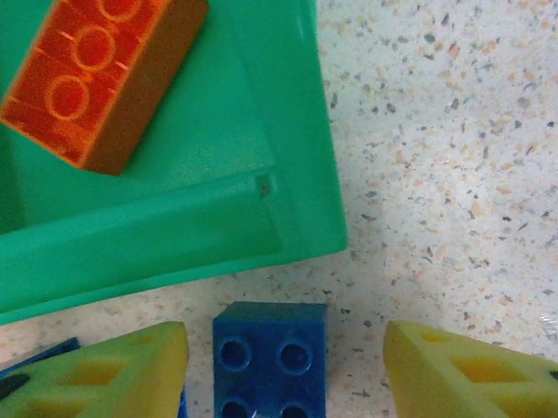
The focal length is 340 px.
**Question:** Suppose the planner mirrors the frame horizontally. Which side, left or right, holds the orange-red lego at (x=96, y=78)?
**Answer:** right

**Question:** Suppose the small blue lego at (x=270, y=357) stays put and the orange-red lego at (x=96, y=78) gets nudged away from it. Seen from the camera, does the orange-red lego at (x=96, y=78) slide right or left?
**Answer:** left

